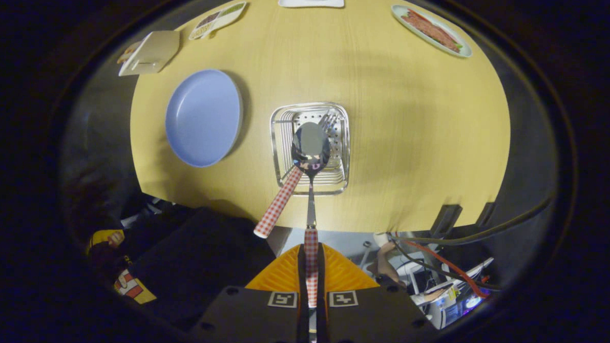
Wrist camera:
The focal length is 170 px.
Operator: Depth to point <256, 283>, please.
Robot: It's 0.07 m away.
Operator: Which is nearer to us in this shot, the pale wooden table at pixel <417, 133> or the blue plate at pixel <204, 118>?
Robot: Going with the pale wooden table.
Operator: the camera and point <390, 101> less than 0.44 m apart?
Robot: yes
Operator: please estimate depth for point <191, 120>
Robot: That's 0.28 m.
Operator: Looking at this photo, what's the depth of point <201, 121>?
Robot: 0.27 m.
